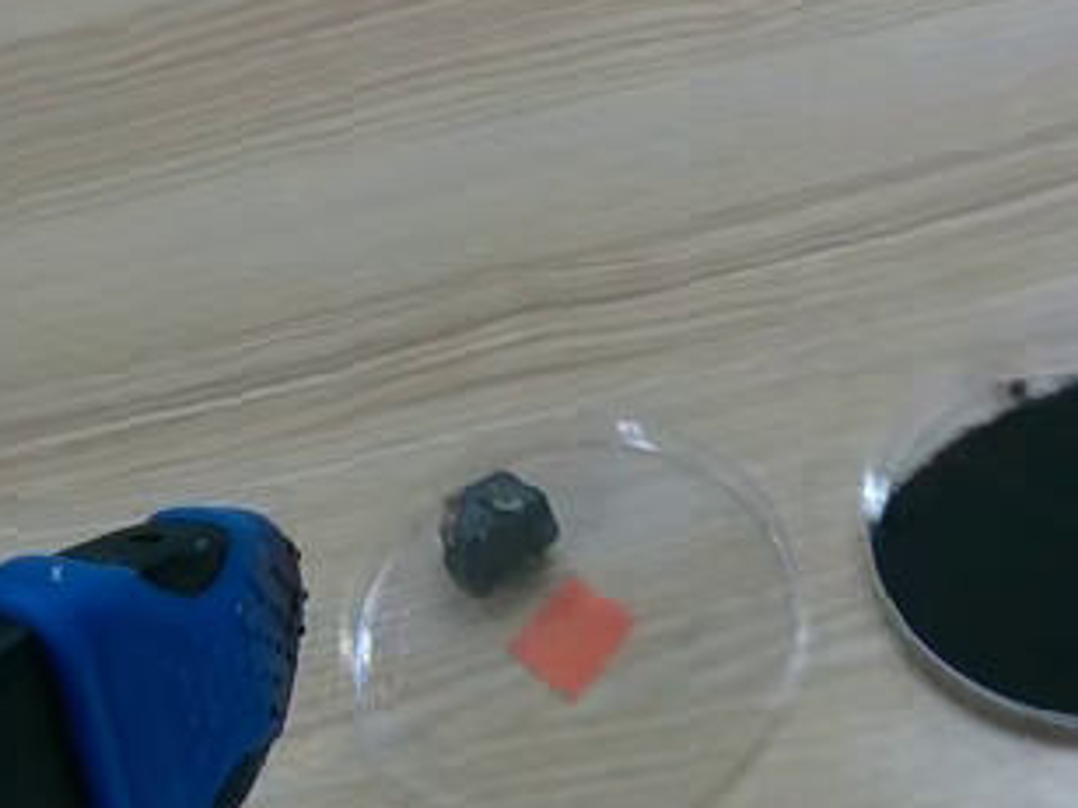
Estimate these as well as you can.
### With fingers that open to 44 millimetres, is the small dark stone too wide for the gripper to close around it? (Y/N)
N

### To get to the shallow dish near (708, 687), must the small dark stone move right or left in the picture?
right

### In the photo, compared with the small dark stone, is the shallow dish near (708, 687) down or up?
down

